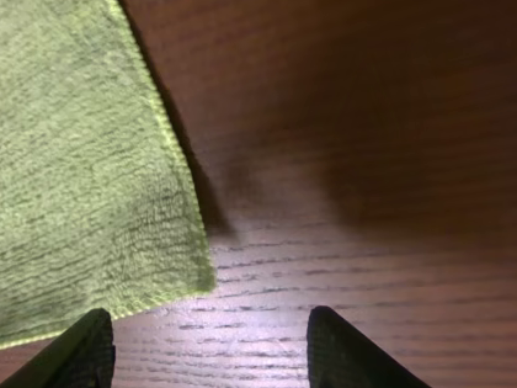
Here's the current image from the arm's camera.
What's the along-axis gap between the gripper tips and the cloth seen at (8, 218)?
Approximately 66 millimetres.
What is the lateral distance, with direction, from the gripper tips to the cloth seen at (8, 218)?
78 millimetres to the left.
